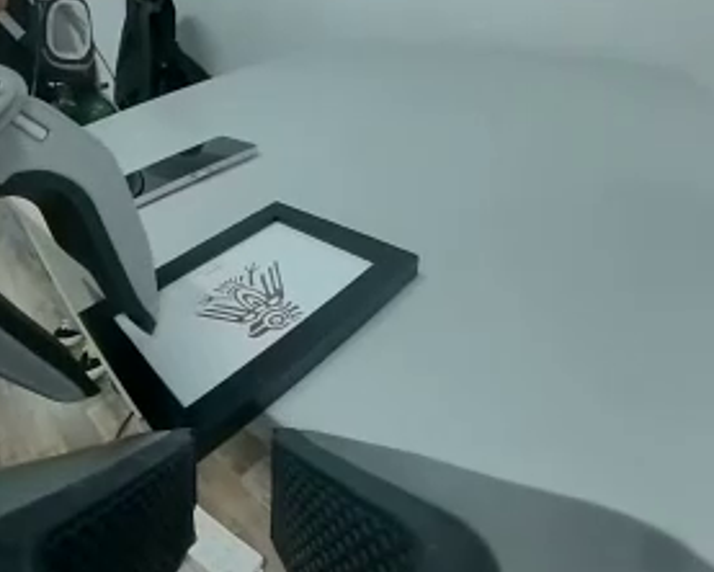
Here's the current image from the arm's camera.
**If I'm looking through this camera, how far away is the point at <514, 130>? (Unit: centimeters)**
It's about 41.7 centimeters away.

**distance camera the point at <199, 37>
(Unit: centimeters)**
The depth is 144.2 centimeters.

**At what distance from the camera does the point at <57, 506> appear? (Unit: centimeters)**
Approximately 5.4 centimeters.

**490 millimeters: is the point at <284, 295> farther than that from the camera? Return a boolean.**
False

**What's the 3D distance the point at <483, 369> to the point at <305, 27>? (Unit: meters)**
About 1.351 meters.

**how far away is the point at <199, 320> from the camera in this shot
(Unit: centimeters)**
Maybe 18.8 centimeters.

